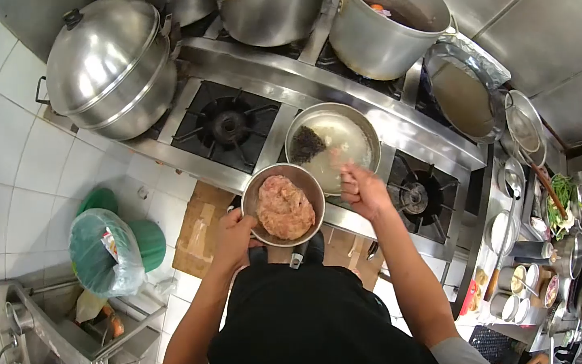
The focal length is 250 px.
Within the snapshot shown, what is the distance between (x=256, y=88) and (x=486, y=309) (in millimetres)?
1138

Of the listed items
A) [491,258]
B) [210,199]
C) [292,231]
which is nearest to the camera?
[292,231]

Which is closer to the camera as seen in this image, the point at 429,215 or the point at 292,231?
the point at 292,231

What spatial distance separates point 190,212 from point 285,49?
1035mm

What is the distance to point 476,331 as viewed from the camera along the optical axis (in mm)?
1150

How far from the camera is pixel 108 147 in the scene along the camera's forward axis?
3.903ft

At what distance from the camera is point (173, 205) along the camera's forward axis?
1.300 meters

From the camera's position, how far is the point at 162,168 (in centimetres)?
124.7

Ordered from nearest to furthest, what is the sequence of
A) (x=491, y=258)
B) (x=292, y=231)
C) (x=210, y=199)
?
(x=292, y=231) → (x=491, y=258) → (x=210, y=199)

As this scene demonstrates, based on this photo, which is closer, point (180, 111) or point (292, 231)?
point (292, 231)

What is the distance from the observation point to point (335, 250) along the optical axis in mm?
1337

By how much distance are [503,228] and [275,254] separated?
1.048 metres

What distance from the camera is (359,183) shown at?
1.550 ft

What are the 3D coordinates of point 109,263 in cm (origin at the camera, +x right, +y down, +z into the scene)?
(-90.2, 37.6, 92.8)

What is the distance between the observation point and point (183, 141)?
2.391 ft

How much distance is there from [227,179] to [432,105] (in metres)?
0.722

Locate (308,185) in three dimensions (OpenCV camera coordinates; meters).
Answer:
(0.040, 0.008, 0.567)

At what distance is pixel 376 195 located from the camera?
0.454 meters

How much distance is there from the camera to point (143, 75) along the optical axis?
530 millimetres

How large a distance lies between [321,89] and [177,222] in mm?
1036

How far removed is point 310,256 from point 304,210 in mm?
792

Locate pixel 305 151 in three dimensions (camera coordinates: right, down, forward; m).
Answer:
(0.043, -0.089, 0.723)
